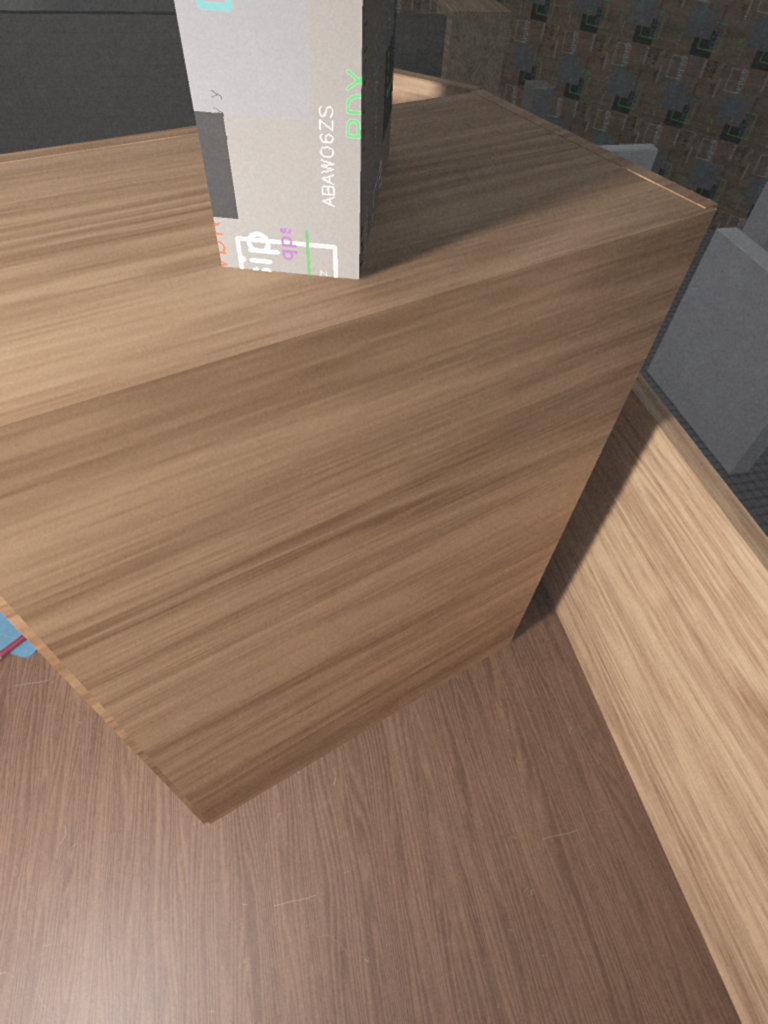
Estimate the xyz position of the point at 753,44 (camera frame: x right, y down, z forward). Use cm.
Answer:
(168.7, -213.5, 263.0)

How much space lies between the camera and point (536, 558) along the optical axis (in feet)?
1.86

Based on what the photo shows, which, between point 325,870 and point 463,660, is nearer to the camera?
point 325,870

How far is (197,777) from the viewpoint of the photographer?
1.610ft

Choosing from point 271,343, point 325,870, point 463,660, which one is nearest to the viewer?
point 271,343

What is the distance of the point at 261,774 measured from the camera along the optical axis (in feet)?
1.89

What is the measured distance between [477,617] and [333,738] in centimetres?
20.4

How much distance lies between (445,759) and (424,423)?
0.47m

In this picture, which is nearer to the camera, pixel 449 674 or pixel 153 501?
pixel 153 501

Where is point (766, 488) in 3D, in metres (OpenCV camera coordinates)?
(1.295, -0.080, 1.950)

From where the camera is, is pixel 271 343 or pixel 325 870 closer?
pixel 271 343

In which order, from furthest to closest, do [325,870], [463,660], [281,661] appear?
1. [463,660]
2. [325,870]
3. [281,661]

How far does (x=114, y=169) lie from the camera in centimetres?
32.0

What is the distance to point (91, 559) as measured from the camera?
25.3cm

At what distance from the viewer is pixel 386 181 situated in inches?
12.84

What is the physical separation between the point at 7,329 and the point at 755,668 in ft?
1.71

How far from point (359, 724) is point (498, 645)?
0.20m

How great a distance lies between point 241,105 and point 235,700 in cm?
36.5

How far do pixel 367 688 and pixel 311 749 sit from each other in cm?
10.4

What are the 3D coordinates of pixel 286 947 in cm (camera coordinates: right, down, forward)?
(-9.1, 40.6, 53.6)

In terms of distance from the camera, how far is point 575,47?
3058 mm

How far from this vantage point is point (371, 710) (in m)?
0.62

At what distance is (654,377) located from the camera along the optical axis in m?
2.29
